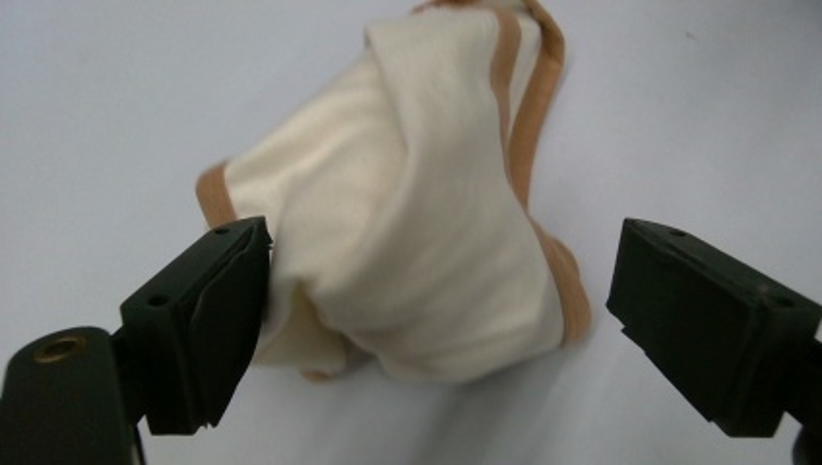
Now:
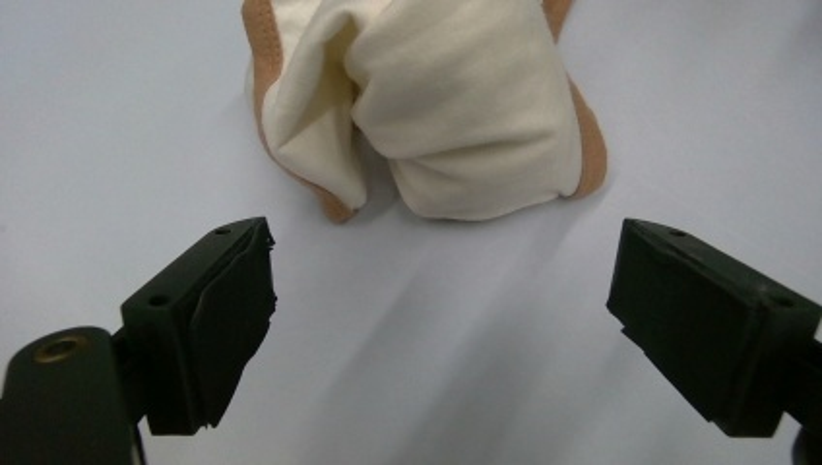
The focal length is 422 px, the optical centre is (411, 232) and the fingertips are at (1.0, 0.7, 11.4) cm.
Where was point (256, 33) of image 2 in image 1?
[213, 215]
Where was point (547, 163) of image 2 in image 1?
[526, 345]
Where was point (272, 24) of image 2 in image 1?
[228, 206]
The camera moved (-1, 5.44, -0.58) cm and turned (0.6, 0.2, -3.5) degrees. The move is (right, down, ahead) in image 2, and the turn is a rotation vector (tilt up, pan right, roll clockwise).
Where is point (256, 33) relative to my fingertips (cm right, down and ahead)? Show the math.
In image 1: (213, 215)
Lens distortion: small
With the camera's turn undone = (213, 215) rotated by (-0.6, -0.2, 3.5) degrees = (213, 207)
Parallax in y = 207 - 33 = 174 px
Pixels from centre = 207 - 232 = -25 px
Depth = (focal length × move down - pixels from centre × move ahead) / parallax = (422 × 5.44 - (-25) × (-0.58)) / 174 = (2295.68 - 14.5) / 174 = 2281.18 / 174 = 13.1 cm
Right of the camera = (x - centre x) × depth / focal length = (256 - 411) × 13.1 / 422 = -4.8 cm
Down from the camera = (y - centre y) × depth / focal length = (33 - 232) × 13.1 / 422 = -6.2 cm
Offset = (right, down, depth) - fingertips = (-4.8, -6.2, 13.1) - (1.0, 0.7, 11.4) = (-5.8, -6.9, 1.7) cm
Would the fingertips close on that exact spot? no
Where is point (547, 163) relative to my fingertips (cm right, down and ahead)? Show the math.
In image 1: (526, 345)
Lens distortion: small
With the camera's turn undone = (526, 345) rotated by (-0.6, -0.2, 3.5) degrees = (517, 356)
Parallax in y = 356 - 163 = 193 px
Pixels from centre = 356 - 232 = 124 px
Depth = (focal length × move down - pixels from centre × move ahead) / parallax = (422 × 5.44 - 124 × (-0.58)) / 193 = (2295.68 - (-71.92)) / 193 = 2367.6 / 193 = 12.3 cm
Right of the camera = (x - centre x) × depth / focal length = (547 - 411) × 12.3 / 422 = 4.0 cm
Down from the camera = (y - centre y) × depth / focal length = (163 - 232) × 12.3 / 422 = -2.0 cm
Offset = (right, down, depth) - fingertips = (4.0, -2.0, 12.3) - (1.0, 0.7, 11.4) = (3.0, -2.7, 0.9) cm
Would the fingertips close on that exact spot? no
